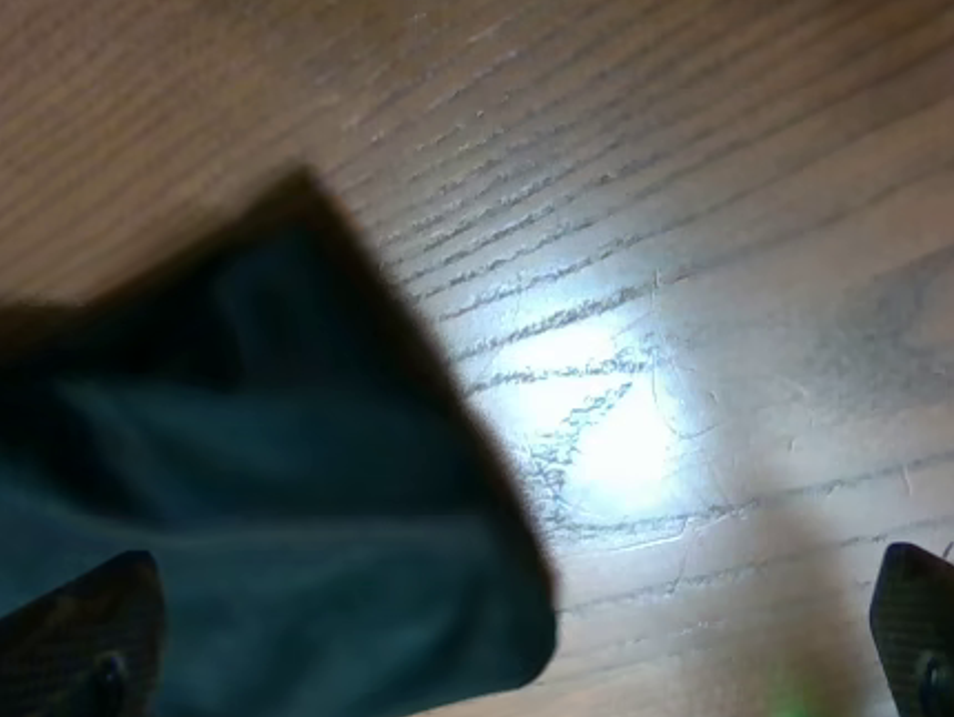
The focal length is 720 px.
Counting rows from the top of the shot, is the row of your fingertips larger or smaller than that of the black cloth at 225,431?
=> larger
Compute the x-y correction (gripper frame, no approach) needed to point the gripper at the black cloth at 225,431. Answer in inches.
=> left by 3.0 in, down by 1.1 in
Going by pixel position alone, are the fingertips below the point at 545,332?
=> yes
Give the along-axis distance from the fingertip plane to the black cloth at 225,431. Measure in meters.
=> 0.089 m
